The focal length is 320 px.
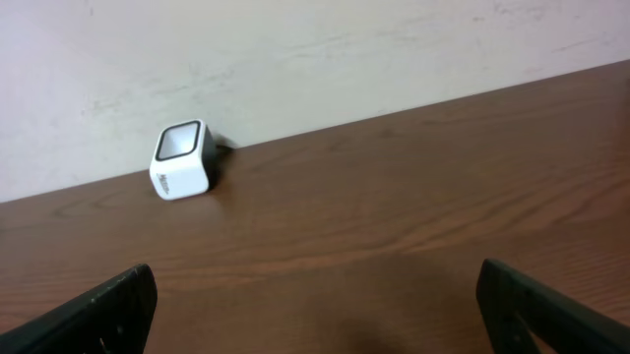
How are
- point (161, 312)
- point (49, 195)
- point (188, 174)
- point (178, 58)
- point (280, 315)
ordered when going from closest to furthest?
point (280, 315) < point (161, 312) < point (188, 174) < point (178, 58) < point (49, 195)

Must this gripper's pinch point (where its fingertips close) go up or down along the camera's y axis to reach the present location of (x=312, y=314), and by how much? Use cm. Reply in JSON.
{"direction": "down", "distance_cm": 8.7}

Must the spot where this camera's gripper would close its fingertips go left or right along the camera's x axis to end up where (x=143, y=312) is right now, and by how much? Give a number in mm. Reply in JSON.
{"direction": "left", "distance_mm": 47}

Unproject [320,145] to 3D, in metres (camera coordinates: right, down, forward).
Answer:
(0.014, -0.053, 0.550)

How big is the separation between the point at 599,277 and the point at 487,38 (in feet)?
1.40

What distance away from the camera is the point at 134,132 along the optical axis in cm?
61.7

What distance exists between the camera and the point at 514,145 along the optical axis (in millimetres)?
415

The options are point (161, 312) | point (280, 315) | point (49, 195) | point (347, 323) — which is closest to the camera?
point (347, 323)

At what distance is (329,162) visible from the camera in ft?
1.62

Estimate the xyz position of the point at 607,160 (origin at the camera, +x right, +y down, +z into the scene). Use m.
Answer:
(0.326, -0.016, 0.348)

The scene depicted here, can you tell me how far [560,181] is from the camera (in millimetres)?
339

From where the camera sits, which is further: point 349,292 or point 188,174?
point 188,174

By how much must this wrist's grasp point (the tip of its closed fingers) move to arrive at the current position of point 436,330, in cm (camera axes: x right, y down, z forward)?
(9.5, 8.3, 14.6)

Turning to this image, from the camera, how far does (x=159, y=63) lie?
55.0 centimetres

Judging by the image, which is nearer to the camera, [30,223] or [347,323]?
[347,323]

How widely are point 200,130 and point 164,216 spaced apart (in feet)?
0.49

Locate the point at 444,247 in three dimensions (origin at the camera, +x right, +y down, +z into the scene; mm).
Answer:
(127, 69, 305)

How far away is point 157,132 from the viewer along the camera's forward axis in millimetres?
616

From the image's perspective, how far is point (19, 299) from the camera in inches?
15.71

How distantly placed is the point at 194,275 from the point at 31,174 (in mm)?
565

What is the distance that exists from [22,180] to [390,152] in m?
0.76

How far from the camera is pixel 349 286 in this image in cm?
29.4

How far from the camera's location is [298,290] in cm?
30.5

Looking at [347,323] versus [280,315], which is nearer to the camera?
[347,323]

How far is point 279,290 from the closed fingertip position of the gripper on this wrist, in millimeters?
231

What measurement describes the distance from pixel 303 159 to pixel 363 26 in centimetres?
23.9

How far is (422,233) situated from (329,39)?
1.183ft
